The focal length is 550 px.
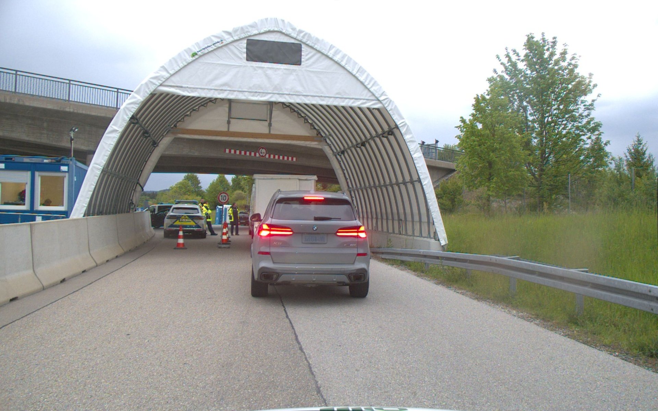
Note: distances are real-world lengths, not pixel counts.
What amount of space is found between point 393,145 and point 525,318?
456 inches

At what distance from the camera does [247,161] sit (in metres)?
44.4

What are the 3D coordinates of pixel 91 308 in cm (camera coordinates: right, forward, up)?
(-358, 815, -149)

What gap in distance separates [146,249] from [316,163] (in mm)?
24820

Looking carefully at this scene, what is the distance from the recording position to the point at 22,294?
8901mm

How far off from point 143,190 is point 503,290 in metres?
18.8

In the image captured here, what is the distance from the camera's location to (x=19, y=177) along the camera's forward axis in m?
17.9

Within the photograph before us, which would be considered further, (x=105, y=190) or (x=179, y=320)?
(x=105, y=190)

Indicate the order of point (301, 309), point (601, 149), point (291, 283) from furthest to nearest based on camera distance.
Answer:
point (601, 149) > point (291, 283) > point (301, 309)

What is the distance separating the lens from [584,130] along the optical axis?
31222 millimetres

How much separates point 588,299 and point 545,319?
2.79 feet

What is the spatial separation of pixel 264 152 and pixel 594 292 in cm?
3359

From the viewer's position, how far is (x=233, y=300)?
891 centimetres

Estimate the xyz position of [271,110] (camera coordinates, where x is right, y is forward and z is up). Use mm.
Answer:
(-2948, 25890, 4091)

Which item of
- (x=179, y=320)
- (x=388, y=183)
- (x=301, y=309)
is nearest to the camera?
(x=179, y=320)

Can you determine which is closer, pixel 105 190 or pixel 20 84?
pixel 105 190

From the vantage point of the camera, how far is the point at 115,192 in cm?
1971

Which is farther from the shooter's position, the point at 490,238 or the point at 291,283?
the point at 490,238

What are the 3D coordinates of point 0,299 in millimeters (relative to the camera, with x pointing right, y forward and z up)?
(-4945, 8183, -1376)

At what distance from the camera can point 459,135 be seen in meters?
28.4

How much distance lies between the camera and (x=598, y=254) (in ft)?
35.8

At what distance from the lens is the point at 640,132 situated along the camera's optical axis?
190 feet

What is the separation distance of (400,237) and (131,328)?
13876mm
